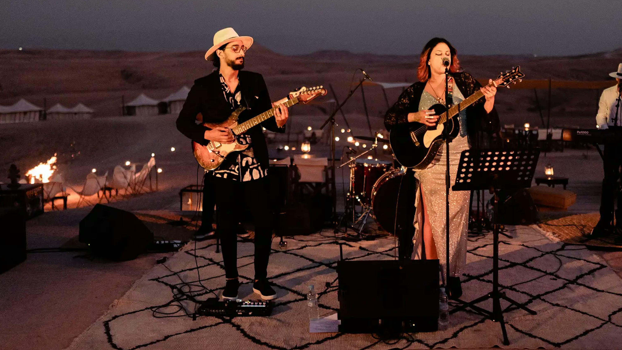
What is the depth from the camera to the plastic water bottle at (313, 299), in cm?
451.6
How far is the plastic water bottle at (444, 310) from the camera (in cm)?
428.5
